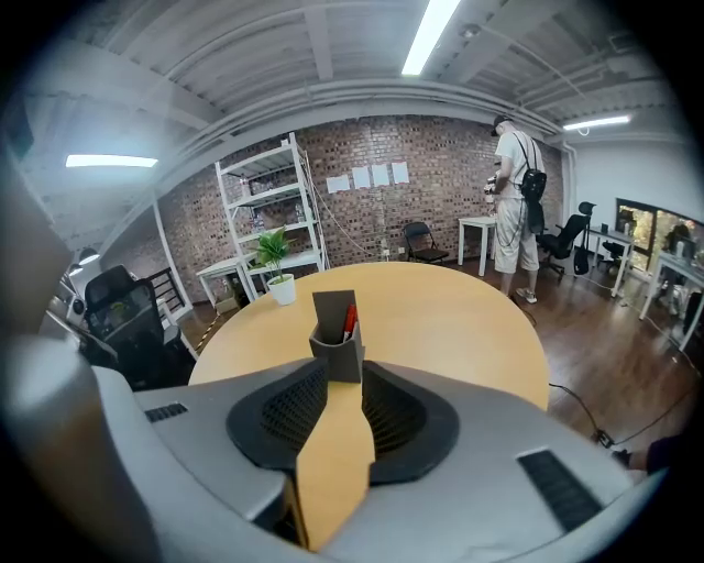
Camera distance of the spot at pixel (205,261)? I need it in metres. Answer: 2.51 metres
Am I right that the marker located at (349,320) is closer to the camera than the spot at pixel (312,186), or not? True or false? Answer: true
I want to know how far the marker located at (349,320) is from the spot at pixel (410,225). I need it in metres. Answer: 2.18 metres
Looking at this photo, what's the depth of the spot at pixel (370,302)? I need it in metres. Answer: 0.55 metres
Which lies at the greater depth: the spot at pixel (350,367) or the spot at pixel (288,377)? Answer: the spot at pixel (350,367)
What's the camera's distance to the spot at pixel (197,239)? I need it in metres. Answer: 2.35 metres
